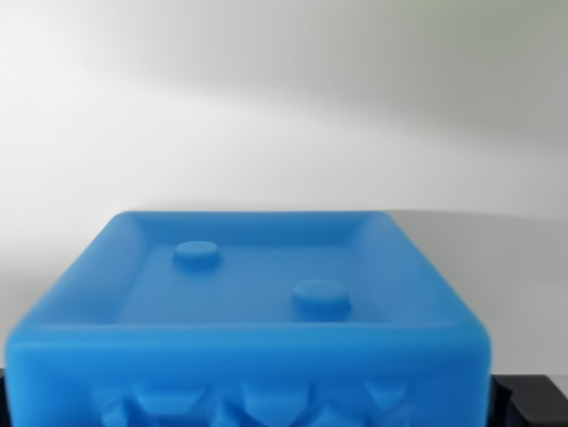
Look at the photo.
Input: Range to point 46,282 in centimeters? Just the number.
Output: 11.2
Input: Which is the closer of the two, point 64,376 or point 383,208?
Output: point 64,376
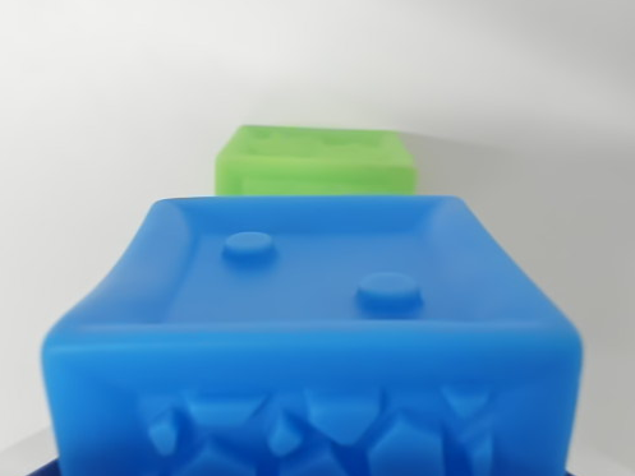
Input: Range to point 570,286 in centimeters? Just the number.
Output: 23.2
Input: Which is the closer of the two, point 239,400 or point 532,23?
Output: point 239,400
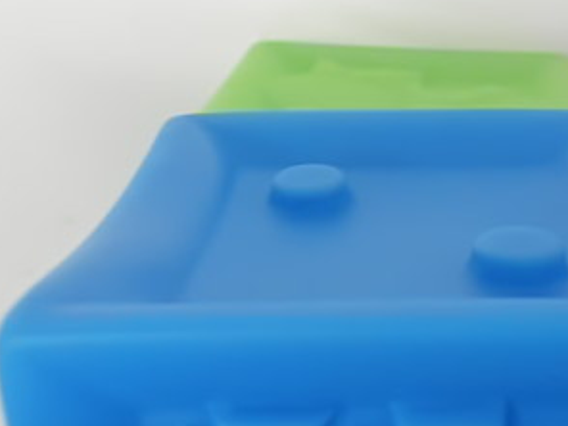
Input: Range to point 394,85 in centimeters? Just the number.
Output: 13.8
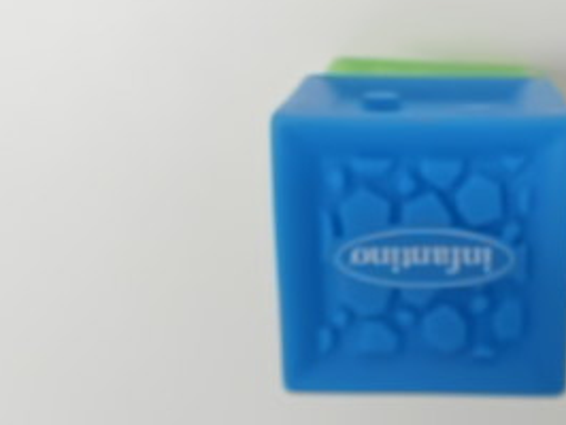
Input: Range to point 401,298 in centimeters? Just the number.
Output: 19.4
